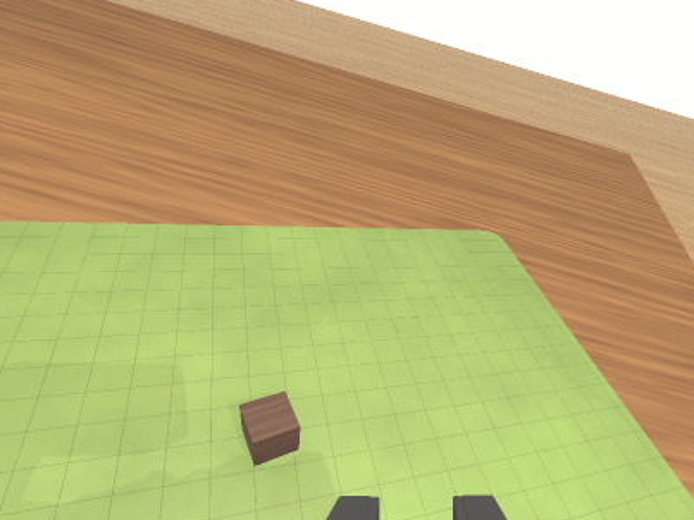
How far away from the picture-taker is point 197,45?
0.591 m

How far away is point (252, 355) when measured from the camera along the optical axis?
0.212m

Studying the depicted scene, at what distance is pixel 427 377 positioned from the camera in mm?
210

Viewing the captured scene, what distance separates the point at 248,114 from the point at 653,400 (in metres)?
0.415

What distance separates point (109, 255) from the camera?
25.9 cm

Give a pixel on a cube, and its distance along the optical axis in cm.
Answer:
[269, 427], 16.1 cm

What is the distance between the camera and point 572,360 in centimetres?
23.0

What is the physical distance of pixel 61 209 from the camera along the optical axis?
11.42 inches

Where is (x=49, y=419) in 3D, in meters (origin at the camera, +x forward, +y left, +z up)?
(0.178, 0.113, -0.063)

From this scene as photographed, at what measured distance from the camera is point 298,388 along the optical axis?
198mm

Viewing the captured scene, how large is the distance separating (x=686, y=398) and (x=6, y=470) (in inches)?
12.73

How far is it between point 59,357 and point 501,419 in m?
0.202

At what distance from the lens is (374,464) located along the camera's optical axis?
170mm

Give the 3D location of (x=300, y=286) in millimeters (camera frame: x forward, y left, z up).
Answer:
(256, 25, -17)
